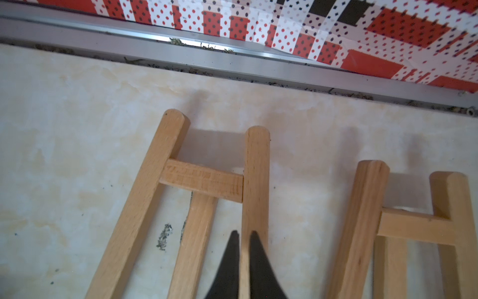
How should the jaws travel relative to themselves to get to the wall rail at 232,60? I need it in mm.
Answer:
left: 11; up: 85; forward: 152
